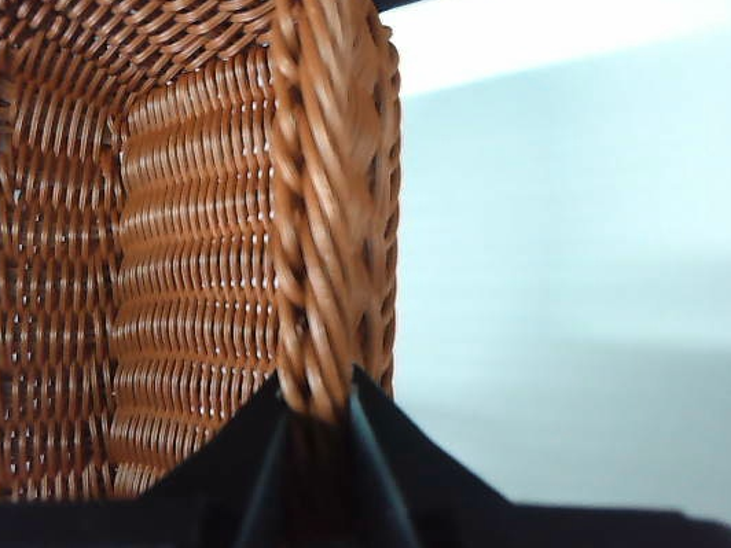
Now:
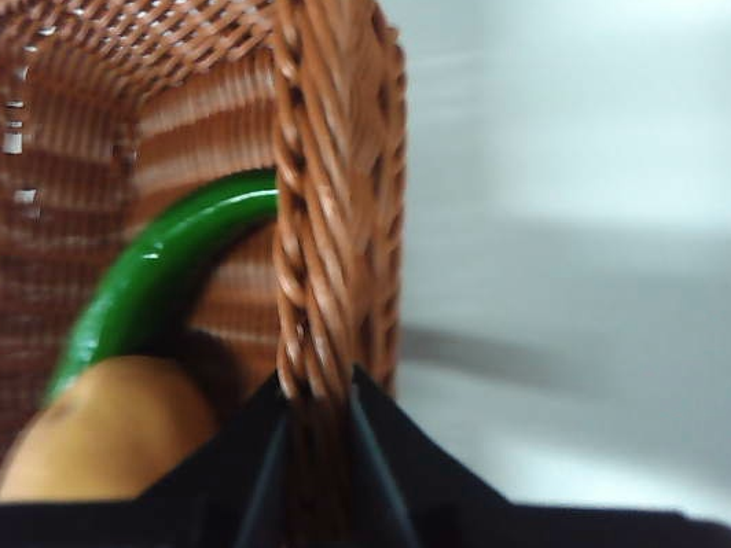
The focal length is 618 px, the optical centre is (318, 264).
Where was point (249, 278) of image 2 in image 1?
hidden
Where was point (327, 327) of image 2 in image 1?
moved
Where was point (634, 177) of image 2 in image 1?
[512, 403]
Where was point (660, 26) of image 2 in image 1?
[530, 309]
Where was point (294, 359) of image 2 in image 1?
moved
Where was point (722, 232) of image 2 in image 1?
[561, 446]
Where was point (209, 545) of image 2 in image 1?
on the gripper
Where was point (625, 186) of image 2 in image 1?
[507, 408]
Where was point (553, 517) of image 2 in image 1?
on the gripper
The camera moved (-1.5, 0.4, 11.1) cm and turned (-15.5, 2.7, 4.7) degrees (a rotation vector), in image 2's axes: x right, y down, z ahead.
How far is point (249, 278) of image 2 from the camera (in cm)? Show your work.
Match in image 1: hidden, so can't triangulate
Estimated depth ≈ 20.4 cm
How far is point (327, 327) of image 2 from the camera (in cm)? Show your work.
Match in image 1: it moved, so can't triangulate
Estimated depth ≈ 11.2 cm
